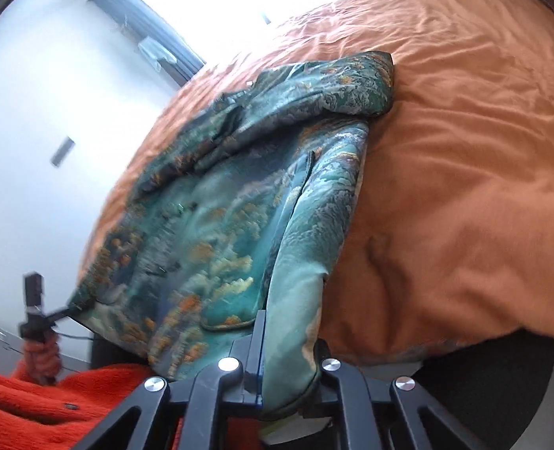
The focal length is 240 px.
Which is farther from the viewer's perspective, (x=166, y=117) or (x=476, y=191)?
(x=166, y=117)

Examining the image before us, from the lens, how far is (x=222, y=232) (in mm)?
256

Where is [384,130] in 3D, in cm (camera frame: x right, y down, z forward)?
(12.0, -10.9, 24.2)

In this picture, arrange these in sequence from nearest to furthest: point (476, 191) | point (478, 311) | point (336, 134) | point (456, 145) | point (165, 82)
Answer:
point (478, 311) < point (476, 191) < point (456, 145) < point (336, 134) < point (165, 82)

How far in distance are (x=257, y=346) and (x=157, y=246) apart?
0.942 feet

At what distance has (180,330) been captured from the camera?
0.216 meters

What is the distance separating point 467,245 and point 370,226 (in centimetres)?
8.2

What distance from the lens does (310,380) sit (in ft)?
0.237

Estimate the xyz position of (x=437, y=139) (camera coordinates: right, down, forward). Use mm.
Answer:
(158, -90, 196)

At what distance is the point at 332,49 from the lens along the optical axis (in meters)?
0.459

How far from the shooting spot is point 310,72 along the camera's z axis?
1.138 feet

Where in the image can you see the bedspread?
[481, 157]

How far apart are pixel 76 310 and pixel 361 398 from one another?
18.55 inches

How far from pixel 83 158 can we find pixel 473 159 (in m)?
2.160

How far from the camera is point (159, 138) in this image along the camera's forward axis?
2.521 feet

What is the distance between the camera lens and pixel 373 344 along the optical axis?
14.7 centimetres

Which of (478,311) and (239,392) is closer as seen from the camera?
(239,392)

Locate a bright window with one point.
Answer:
(223,15)

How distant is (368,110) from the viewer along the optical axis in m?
0.256

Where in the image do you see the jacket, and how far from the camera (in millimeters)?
[244,217], 250 millimeters
